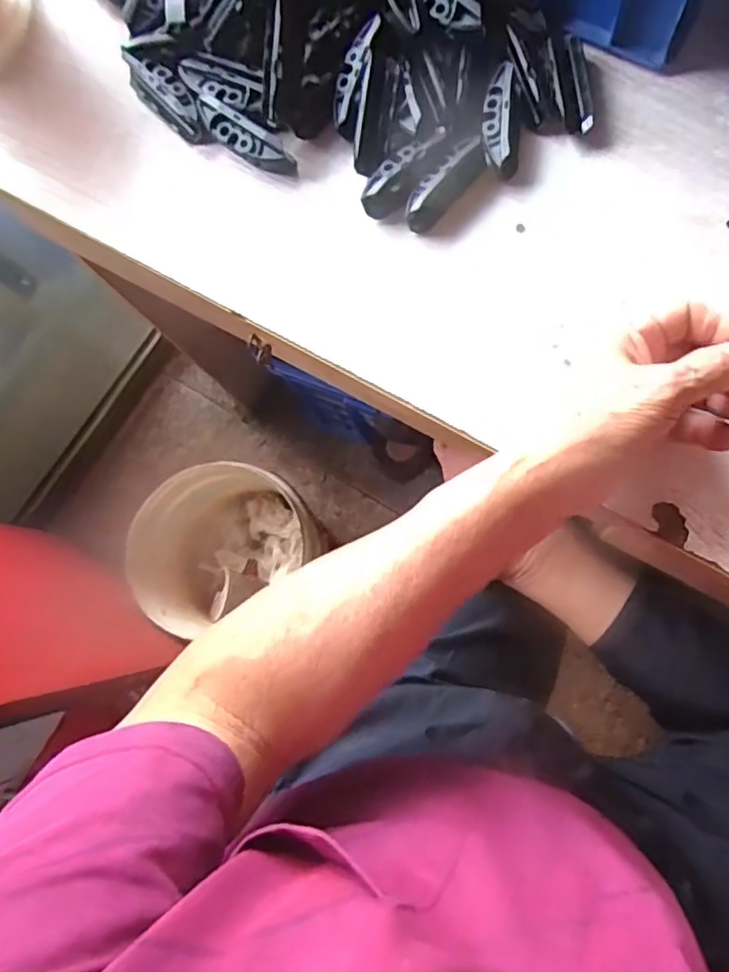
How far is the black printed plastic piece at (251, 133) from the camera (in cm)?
38.6
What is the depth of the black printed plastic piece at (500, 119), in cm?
38.6
